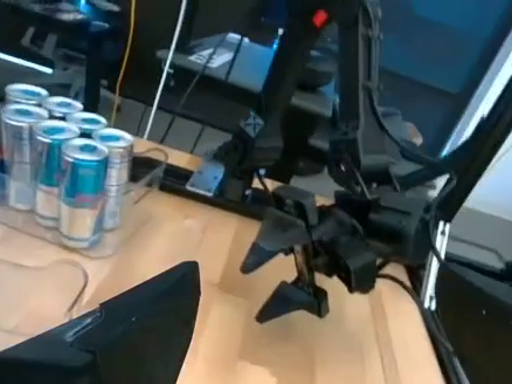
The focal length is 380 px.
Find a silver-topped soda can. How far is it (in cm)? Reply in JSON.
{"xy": [20, 115], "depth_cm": 47.9}
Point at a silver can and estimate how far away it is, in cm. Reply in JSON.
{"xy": [62, 105], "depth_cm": 53.2}
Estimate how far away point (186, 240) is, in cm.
59.6
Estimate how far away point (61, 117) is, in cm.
50.8
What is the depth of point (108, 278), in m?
0.48
